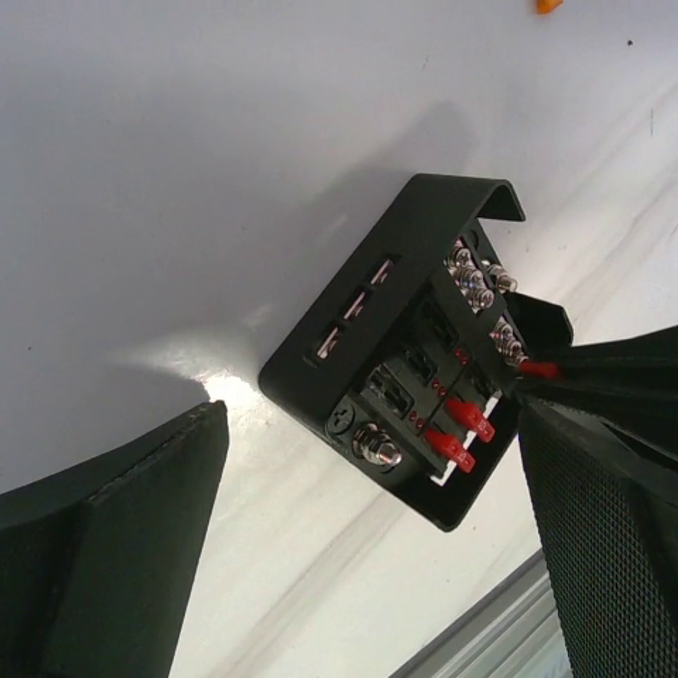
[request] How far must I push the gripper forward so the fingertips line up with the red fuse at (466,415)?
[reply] 0.7 in
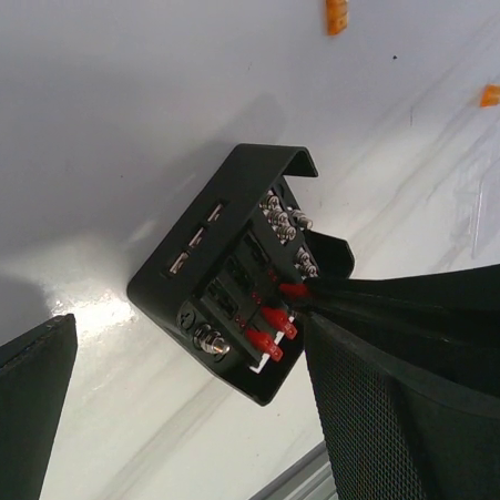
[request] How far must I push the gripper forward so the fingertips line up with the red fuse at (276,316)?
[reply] 1.1 in
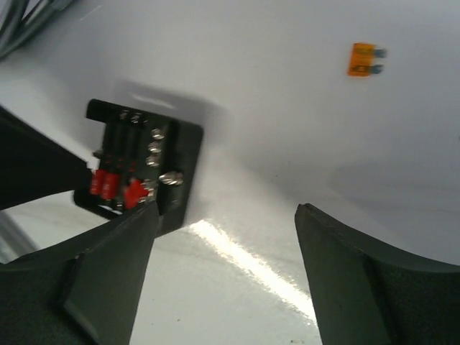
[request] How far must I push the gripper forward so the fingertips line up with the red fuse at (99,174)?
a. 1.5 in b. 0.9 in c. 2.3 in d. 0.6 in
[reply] c
